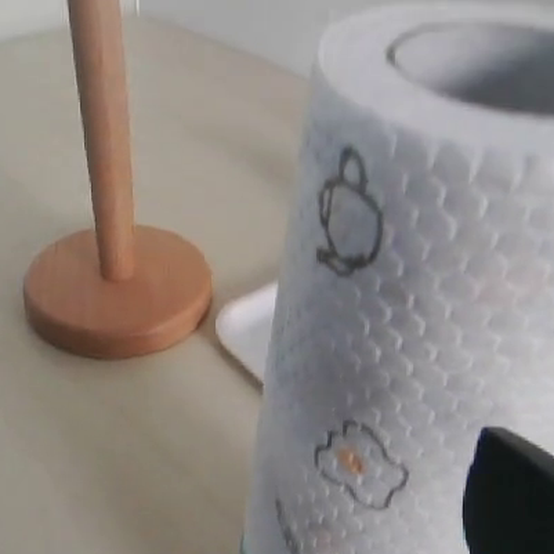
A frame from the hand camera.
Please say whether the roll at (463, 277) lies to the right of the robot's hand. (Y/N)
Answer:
Y
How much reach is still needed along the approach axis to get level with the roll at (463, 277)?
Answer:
14 millimetres
